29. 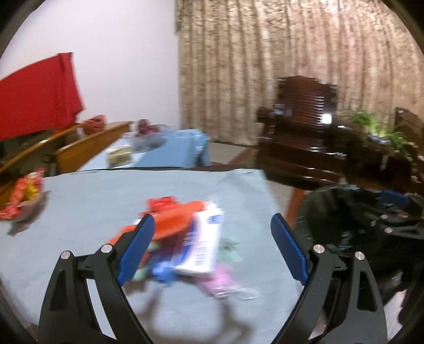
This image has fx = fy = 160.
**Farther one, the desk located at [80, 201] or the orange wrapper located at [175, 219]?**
the desk

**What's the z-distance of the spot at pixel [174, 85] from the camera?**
about 2.28 meters

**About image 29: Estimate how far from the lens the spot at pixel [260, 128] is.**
about 2.10 meters

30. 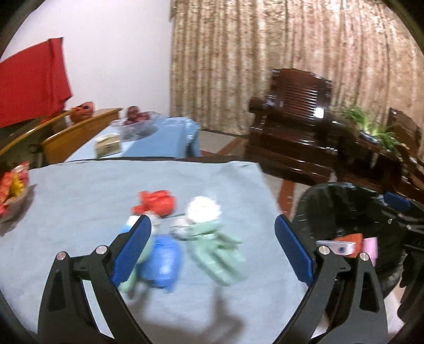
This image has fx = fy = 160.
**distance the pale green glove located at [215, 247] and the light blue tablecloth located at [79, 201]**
about 0.38 meters

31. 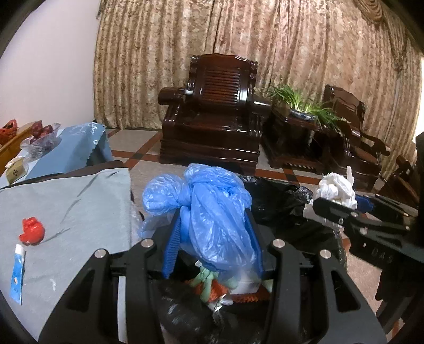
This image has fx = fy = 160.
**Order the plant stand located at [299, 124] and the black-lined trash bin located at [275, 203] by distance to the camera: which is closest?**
the black-lined trash bin

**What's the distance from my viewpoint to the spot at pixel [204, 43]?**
about 1.39 meters

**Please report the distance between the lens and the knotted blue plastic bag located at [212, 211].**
about 0.10 meters

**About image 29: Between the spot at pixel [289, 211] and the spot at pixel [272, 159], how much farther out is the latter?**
about 0.27 meters

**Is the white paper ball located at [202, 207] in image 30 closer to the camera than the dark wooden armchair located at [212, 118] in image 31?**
yes

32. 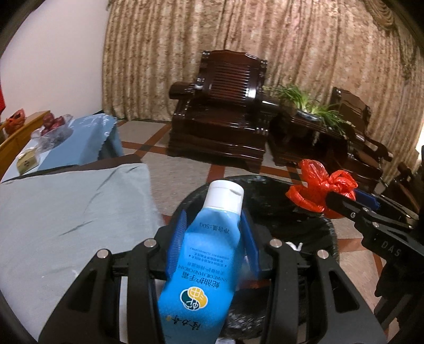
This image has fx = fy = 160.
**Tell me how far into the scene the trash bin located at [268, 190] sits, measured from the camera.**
about 0.39 meters

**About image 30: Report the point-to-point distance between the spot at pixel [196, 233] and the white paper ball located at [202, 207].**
about 0.06 meters

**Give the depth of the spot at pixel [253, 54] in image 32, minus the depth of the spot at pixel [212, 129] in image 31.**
0.28 meters

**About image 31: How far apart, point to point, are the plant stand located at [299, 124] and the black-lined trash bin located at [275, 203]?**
about 1.19 meters

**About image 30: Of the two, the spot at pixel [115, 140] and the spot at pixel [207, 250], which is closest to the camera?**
the spot at pixel [207, 250]

